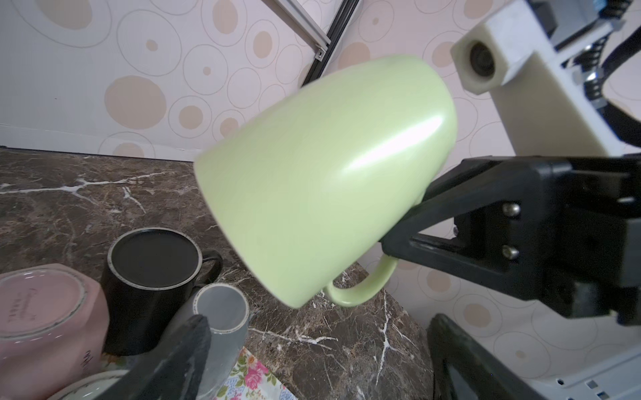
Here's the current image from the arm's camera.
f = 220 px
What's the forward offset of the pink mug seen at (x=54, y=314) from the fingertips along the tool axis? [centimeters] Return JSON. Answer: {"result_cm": 3.7}
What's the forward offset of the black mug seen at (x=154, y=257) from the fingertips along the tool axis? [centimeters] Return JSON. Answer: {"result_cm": 11.6}
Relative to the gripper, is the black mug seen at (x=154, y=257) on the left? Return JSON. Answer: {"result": true}
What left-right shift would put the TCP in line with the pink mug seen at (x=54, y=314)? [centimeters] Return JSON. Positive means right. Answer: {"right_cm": -16.5}
